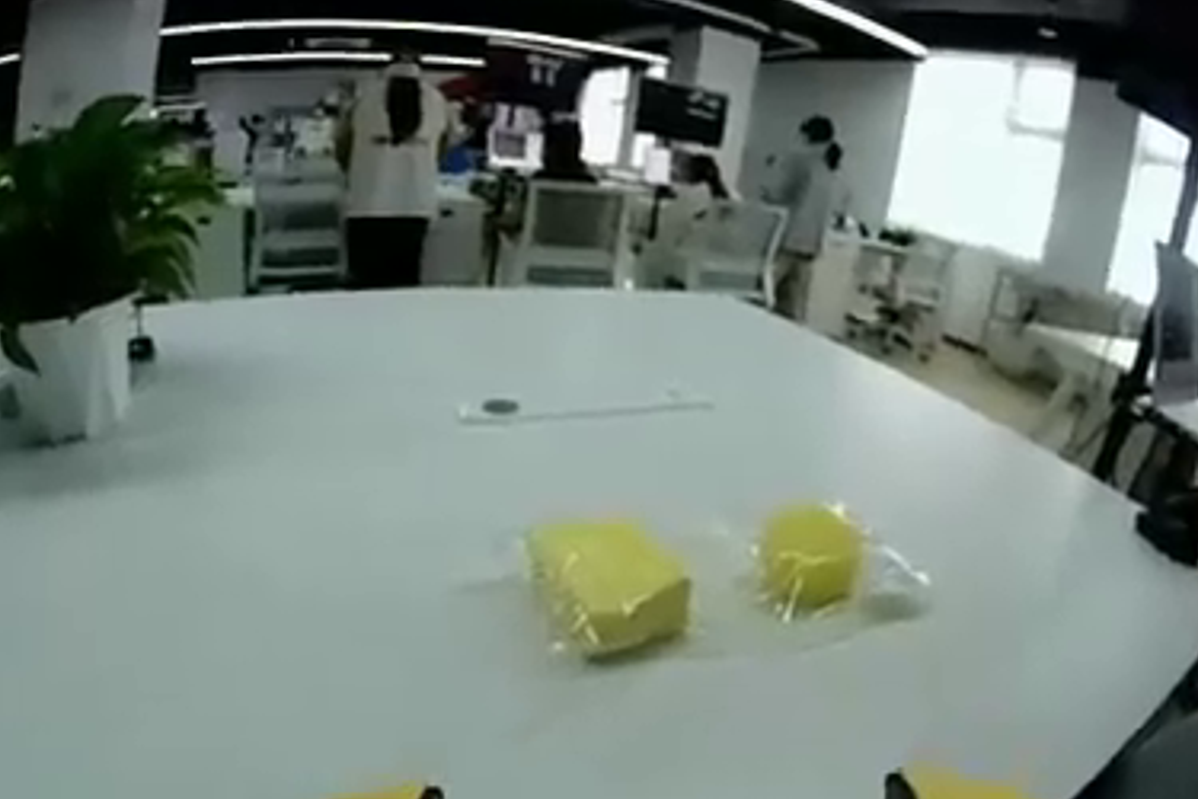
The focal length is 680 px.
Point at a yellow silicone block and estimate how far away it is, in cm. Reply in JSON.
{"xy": [611, 586], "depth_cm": 38.0}
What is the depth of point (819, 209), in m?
3.60
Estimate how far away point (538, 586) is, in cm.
41.4
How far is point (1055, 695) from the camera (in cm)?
39.1
